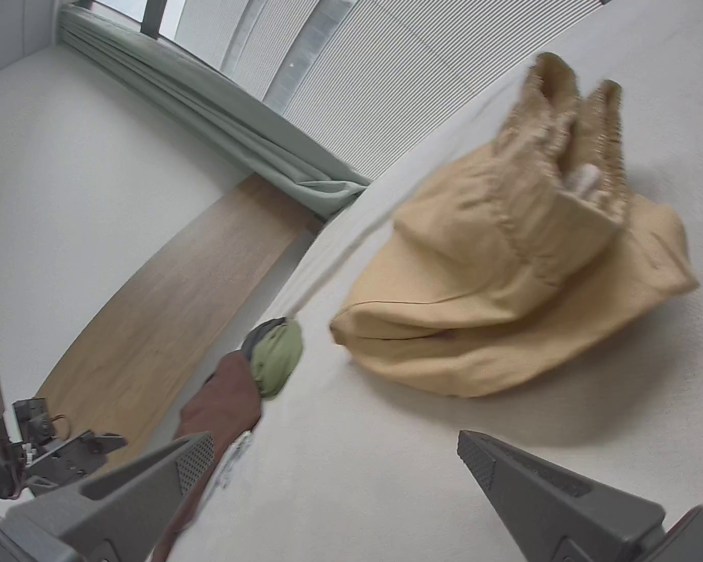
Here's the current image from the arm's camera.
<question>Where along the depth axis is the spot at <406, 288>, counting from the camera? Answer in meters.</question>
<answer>0.174 meters.</answer>
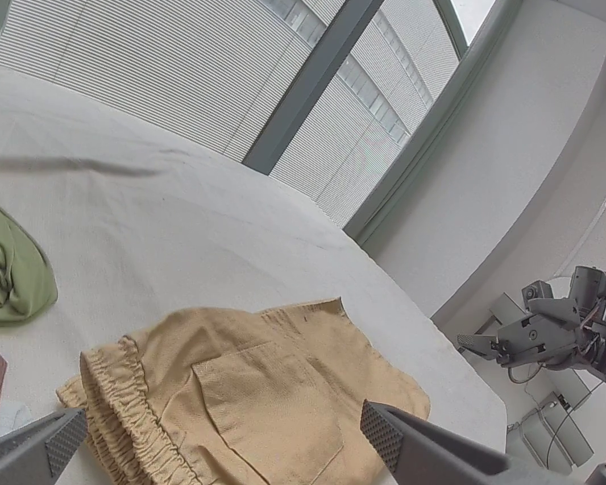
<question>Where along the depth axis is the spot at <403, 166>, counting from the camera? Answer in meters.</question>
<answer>2.062 meters.</answer>
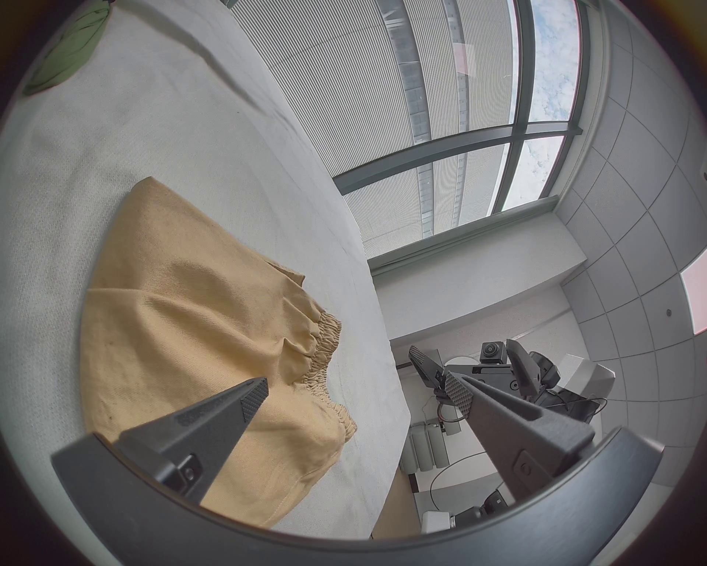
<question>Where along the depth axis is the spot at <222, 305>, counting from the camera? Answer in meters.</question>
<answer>0.114 meters.</answer>
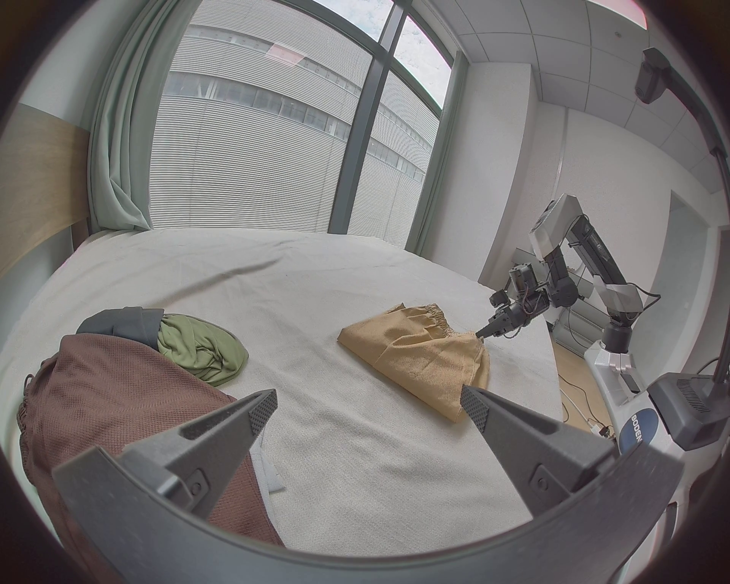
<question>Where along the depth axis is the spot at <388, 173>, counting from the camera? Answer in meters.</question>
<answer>1.632 meters.</answer>
